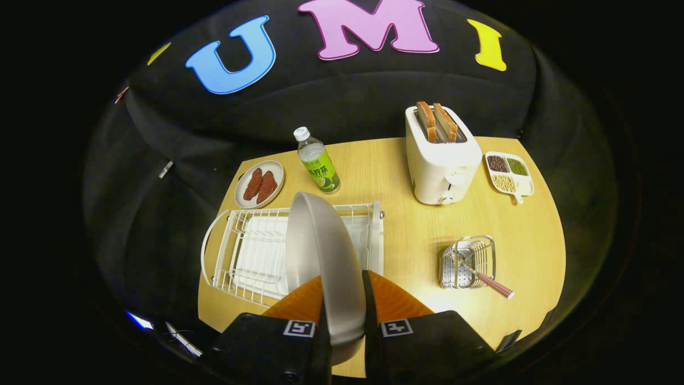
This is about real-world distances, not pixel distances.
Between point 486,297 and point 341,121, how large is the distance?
69.5 centimetres

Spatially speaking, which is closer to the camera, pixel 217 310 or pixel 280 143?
pixel 217 310

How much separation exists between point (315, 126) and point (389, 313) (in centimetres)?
63.8

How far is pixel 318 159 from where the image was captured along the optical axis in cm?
37.9

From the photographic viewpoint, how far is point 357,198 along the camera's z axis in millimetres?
458

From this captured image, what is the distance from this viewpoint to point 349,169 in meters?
0.529

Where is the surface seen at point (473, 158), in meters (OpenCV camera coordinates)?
(0.229, -0.073, 0.255)

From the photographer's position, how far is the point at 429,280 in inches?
11.45

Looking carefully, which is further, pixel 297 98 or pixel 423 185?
pixel 297 98

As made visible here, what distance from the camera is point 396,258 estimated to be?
0.341 m

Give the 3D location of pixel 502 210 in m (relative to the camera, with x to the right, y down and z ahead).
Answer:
(0.392, 0.043, 0.319)

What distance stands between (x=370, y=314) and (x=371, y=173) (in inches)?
17.52

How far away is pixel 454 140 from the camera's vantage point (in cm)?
29.3

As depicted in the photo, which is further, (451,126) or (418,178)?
(418,178)

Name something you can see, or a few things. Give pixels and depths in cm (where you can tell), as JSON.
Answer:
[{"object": "wooden table", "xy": [413, 238], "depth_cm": 35.7}, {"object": "bottle", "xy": [318, 160], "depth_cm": 38.0}, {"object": "plate", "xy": [324, 261], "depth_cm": 9.7}, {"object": "small wire basket", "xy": [468, 261]}, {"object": "spoon", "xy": [486, 280]}, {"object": "dish rack", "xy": [251, 255], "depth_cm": 41.8}]

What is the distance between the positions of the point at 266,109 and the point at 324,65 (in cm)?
25.6

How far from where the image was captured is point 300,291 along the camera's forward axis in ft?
0.336

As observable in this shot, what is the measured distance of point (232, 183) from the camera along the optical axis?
2.136 feet
